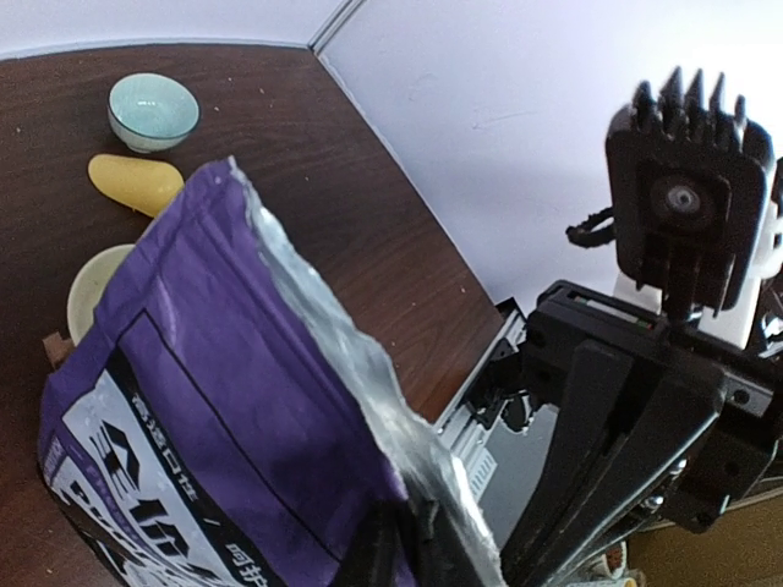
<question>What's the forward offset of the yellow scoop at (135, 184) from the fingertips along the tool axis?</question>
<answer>12 inches</answer>
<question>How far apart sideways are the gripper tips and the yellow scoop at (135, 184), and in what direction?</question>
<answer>11 inches to the left</answer>
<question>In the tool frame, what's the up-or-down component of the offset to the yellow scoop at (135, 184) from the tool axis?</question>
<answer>2 inches up</answer>
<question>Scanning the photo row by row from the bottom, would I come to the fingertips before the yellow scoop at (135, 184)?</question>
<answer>yes</answer>
